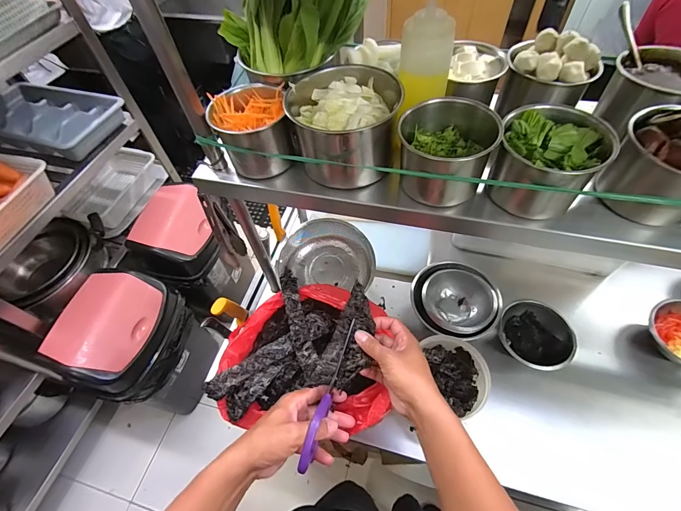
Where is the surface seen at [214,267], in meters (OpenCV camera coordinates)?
(-0.547, 0.054, 1.459)

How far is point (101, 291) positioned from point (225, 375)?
3.032 feet

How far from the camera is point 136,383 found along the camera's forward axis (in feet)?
3.625

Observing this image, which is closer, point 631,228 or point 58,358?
point 631,228

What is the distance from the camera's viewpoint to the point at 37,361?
3.622ft

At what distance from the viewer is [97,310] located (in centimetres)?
113.1

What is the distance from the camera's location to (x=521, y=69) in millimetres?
464

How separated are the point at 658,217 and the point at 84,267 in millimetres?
1508

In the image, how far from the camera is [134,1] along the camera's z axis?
1.144ft

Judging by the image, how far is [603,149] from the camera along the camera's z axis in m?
0.377

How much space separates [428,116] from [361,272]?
0.423m

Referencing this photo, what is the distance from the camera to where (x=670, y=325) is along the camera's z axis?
28.36 inches

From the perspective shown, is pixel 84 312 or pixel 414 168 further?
pixel 84 312

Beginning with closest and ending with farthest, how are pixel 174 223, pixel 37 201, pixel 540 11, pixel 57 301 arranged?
pixel 37 201, pixel 57 301, pixel 174 223, pixel 540 11

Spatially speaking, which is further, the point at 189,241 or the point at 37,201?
the point at 189,241

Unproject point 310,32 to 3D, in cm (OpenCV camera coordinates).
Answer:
(-3.8, -28.6, 42.9)

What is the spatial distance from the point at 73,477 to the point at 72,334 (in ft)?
2.636

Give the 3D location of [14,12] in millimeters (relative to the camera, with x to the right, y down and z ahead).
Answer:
(-839, -626, 863)

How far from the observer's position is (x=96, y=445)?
4.850 feet

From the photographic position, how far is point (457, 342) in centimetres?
62.8

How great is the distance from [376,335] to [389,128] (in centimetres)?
30.4

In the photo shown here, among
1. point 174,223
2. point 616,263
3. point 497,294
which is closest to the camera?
point 497,294

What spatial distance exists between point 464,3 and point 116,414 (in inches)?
115.33
